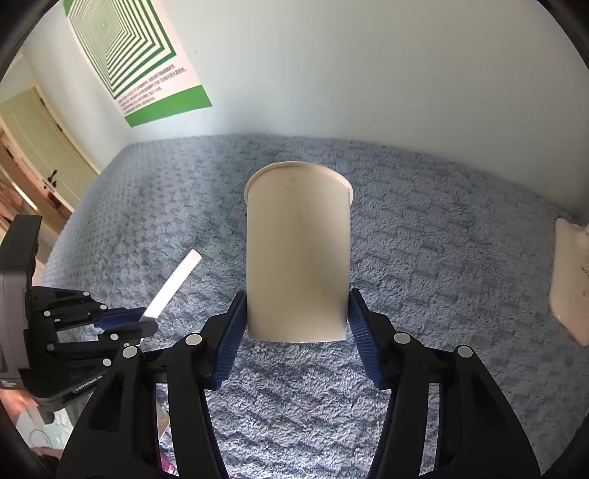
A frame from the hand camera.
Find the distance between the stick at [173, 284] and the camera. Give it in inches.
~7 inches.

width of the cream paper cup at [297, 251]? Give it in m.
~0.05 meters.

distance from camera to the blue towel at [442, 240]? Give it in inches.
~7 inches.

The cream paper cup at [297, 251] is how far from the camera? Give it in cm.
~10 centimeters.

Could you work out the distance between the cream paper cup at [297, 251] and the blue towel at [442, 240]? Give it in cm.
~16 centimeters.

